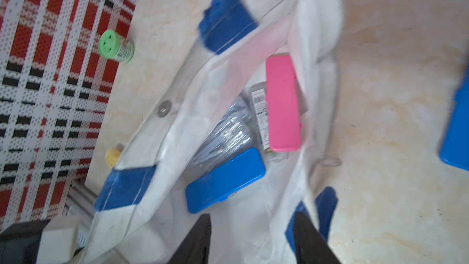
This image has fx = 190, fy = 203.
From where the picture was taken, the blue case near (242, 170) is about 30.5cm away.
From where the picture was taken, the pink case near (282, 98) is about 30.6cm away.
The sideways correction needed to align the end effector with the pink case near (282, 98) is 5.7cm right.
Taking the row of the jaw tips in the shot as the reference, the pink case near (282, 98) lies above it.
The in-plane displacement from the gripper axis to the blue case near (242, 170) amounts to 0.9cm left and 11.4cm down.
